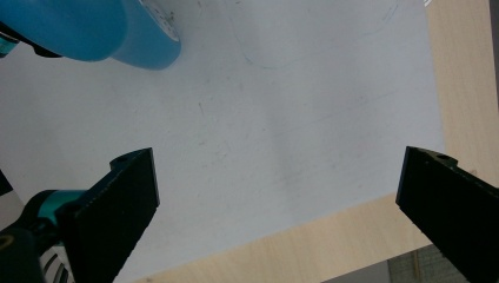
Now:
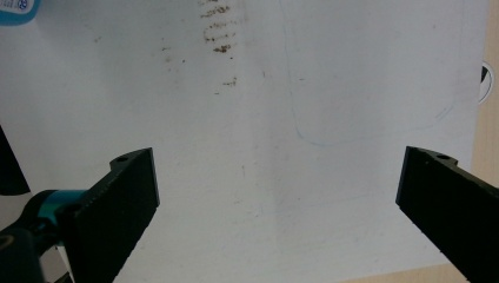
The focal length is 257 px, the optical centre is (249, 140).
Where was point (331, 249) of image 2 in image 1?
[309, 180]
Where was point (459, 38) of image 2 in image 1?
out of view
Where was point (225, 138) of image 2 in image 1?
[175, 77]
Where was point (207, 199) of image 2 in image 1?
[172, 145]
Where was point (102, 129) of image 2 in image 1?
[55, 87]
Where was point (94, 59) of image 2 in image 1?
hidden
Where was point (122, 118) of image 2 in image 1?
[72, 73]
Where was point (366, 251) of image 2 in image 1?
[347, 177]
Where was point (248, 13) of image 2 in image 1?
out of view
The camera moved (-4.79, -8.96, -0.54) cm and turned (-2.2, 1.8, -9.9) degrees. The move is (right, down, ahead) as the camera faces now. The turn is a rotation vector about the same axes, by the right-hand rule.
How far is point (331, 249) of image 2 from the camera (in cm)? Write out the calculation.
In image 1: (309, 180)
Lens distortion: small
Without the rotation = (309, 180) rotated by (2.2, -1.8, 9.9) degrees = (293, 179)
Parallax in y = 179 - 249 = -70 px
Pixels from centre = 179 - 140 = 39 px
Depth = (focal length × move down - pixels from centre × move ahead) / parallax = (257 × (-8.96) - 39 × (-0.54)) / (-70) = (-2302.72 - (-21.06)) / (-70) = -2281.66 / (-70) = 32.6 cm
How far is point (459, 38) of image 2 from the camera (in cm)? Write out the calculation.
In image 1: out of view, so can't triangulate
Depth ≈ 25.5 cm
